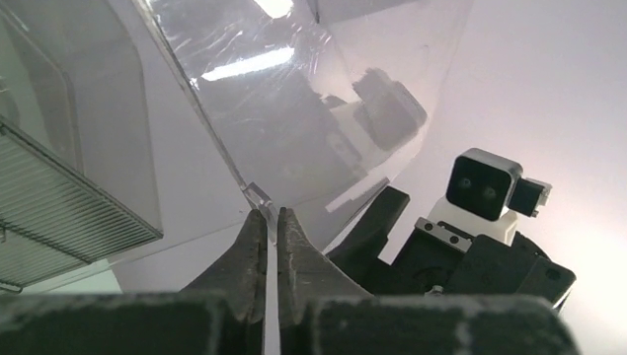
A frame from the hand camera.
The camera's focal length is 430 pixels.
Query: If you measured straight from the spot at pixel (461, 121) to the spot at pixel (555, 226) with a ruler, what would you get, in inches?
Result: Looks like 8.7 inches.
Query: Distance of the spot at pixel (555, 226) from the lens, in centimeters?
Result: About 66.5 centimeters from the camera.
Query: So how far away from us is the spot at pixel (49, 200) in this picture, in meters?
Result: Roughly 0.222 meters from the viewpoint.
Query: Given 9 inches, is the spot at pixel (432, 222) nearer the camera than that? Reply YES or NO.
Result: NO.
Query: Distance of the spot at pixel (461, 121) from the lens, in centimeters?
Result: The depth is 62.1 centimeters.
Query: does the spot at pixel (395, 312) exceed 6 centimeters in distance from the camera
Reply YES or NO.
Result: NO.
